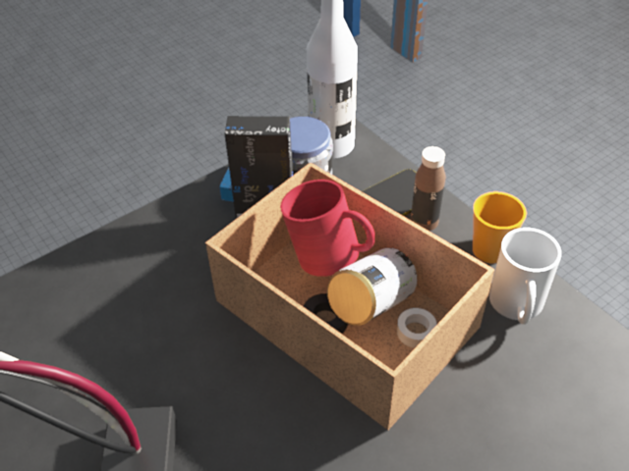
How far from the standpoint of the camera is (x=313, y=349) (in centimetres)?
90.1

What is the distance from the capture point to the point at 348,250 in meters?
0.951

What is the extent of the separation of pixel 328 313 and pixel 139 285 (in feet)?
0.897

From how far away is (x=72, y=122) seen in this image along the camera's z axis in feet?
9.011

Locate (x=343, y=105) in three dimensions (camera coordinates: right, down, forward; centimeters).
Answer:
(4.5, -20.2, 114.6)

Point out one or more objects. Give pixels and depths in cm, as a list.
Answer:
- cup [496,215]: 106.3 cm

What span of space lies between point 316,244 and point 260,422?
0.228 metres

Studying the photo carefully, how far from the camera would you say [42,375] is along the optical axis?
0.700 metres

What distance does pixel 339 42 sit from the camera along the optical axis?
1.073 metres

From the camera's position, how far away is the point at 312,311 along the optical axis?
98.2 centimetres

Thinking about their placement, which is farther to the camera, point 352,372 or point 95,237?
point 95,237

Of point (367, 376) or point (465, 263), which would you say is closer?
point (367, 376)

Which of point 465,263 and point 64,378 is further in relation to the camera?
point 465,263

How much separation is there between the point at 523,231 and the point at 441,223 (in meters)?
0.171

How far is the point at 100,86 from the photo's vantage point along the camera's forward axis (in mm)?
2893

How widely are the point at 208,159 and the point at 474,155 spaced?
0.931 metres

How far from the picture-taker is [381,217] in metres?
0.986

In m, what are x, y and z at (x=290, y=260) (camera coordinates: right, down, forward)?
(-0.035, 0.036, 1.068)
